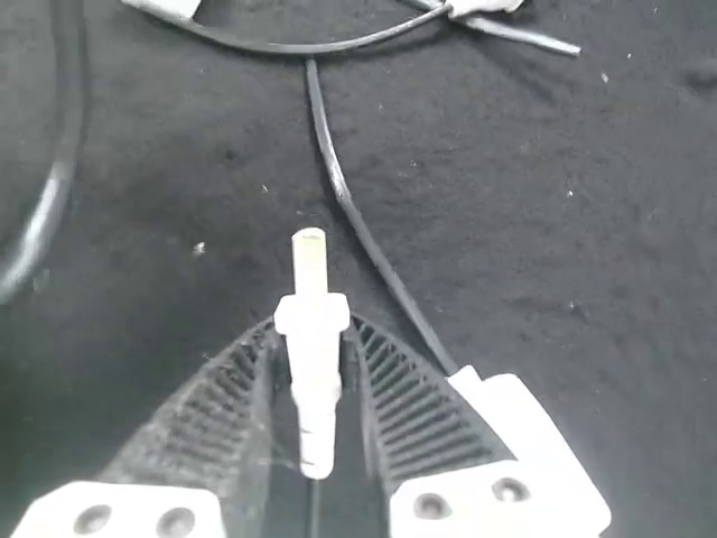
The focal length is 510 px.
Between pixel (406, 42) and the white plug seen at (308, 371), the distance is 0.15 m.
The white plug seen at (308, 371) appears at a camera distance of 0.12 m.
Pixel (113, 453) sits 0.15 m from the camera.
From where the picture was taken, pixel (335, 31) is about 0.21 m away.
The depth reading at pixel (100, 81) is 0.18 m.
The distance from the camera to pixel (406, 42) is 0.21 m.
